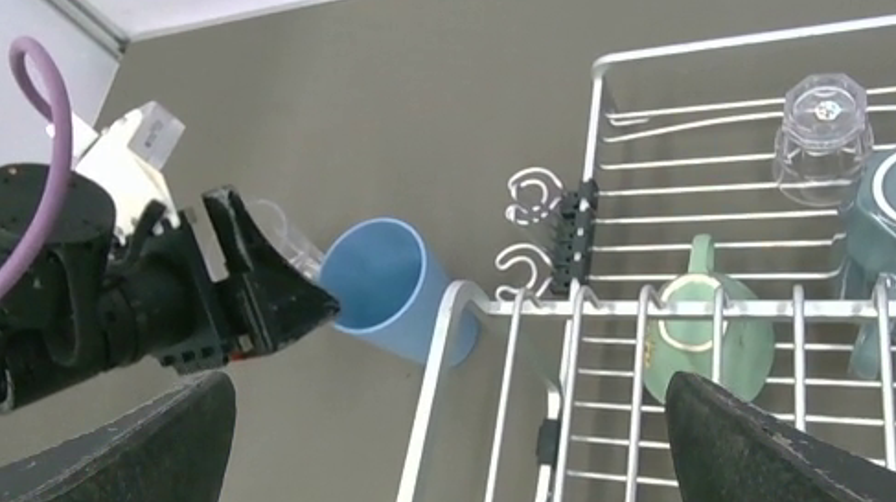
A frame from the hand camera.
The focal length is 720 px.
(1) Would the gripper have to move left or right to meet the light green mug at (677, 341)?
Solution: right
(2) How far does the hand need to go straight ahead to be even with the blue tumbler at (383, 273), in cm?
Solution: 28.7
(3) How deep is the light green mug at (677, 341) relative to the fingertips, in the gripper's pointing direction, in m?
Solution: 0.166
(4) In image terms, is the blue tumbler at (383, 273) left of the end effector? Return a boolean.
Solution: true
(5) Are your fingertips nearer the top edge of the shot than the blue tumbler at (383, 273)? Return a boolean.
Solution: false
